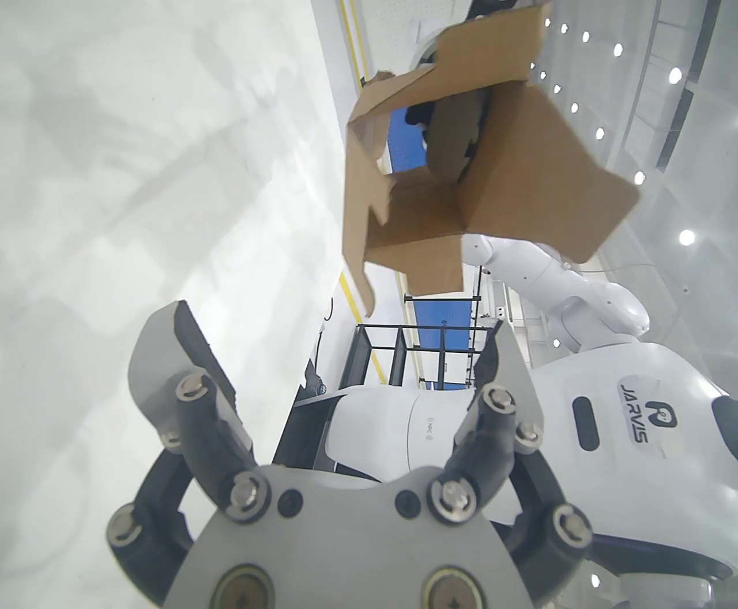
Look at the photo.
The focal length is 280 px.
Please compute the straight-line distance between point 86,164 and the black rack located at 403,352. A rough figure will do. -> 2.2 metres.
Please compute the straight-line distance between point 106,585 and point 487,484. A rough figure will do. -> 0.3 metres.
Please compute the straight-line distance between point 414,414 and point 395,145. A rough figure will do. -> 2.9 metres.
